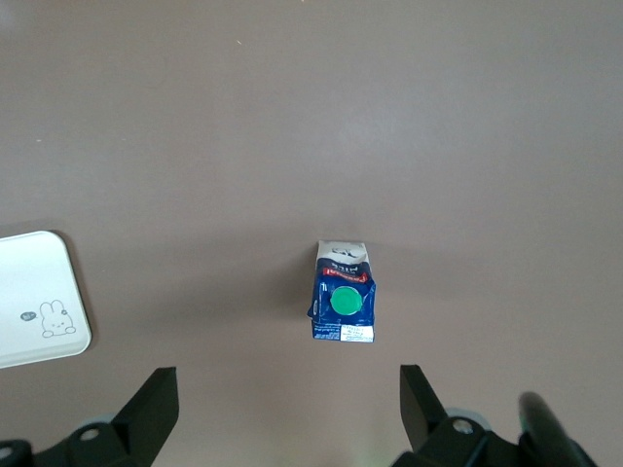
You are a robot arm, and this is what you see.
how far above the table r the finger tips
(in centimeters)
46.0 centimeters
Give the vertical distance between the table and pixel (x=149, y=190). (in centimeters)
0.0 centimeters
